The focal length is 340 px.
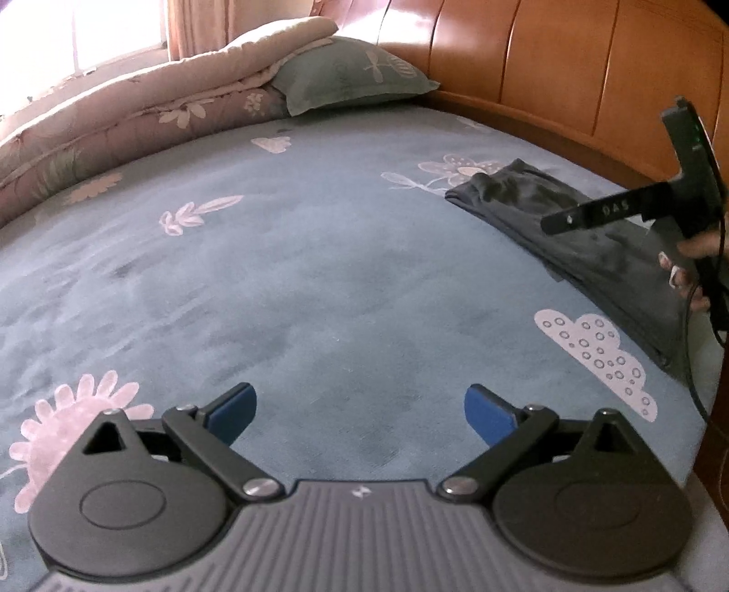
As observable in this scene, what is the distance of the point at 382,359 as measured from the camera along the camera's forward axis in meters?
0.221

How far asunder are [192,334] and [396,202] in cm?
26.7

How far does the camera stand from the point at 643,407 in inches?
7.10

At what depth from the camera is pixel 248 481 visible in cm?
6.0

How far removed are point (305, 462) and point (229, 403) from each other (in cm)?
7.2

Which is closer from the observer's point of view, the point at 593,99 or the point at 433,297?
the point at 433,297

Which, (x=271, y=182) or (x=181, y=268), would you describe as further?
(x=271, y=182)

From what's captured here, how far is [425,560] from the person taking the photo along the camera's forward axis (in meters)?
0.040

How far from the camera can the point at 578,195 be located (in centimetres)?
35.5

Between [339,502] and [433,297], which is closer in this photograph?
[339,502]

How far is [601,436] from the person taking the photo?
71 millimetres

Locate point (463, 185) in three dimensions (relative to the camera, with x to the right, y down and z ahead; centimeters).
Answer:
(12.4, -14.6, 37.7)

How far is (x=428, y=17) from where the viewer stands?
71.1 centimetres

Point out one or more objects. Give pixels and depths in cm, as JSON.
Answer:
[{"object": "wooden headboard", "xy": [570, 68], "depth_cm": 47.9}]

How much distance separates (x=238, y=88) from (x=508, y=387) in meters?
0.895

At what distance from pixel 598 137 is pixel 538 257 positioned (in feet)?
1.526

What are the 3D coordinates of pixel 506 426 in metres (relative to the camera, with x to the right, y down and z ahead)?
(0.051, 0.042, 0.106)

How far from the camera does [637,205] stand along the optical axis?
7.05 inches
